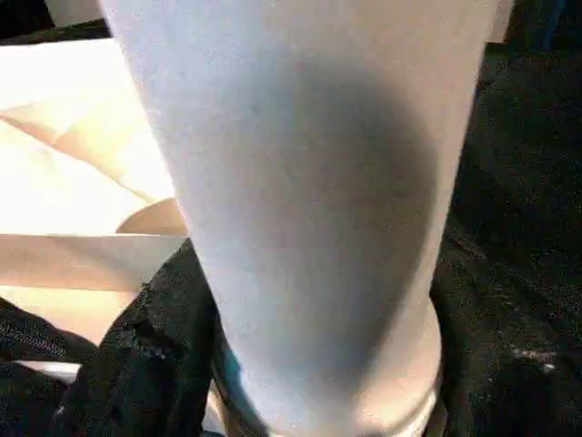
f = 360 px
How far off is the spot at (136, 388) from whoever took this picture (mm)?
About 61 millimetres from the camera.
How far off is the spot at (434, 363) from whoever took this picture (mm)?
About 74 millimetres from the camera.
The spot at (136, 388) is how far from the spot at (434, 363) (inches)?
I'd say 2.3 inches.
